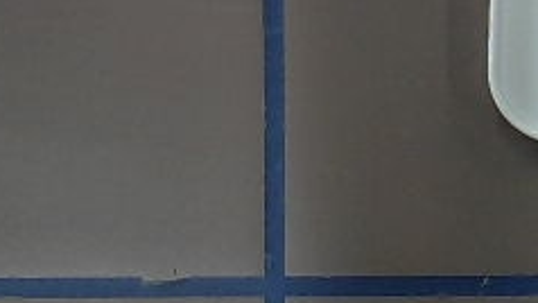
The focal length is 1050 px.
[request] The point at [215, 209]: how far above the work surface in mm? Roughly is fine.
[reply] 0 millimeters
